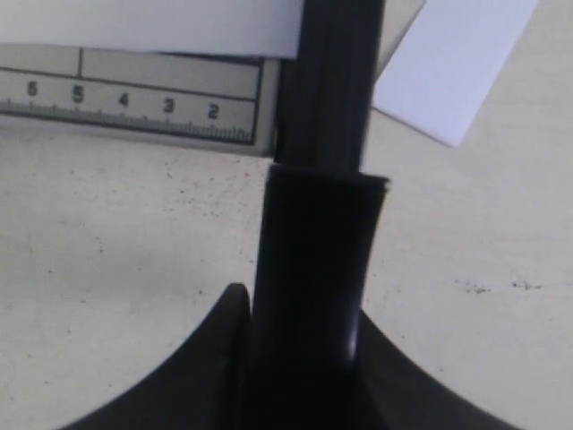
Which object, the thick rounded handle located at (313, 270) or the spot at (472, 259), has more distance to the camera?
spot at (472, 259)
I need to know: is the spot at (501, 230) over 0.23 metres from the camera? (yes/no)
No.
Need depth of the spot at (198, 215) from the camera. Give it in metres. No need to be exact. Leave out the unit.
0.14
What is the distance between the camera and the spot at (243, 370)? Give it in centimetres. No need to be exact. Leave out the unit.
8
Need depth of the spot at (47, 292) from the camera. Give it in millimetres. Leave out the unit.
145
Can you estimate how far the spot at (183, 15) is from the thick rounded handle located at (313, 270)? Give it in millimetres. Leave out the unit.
64
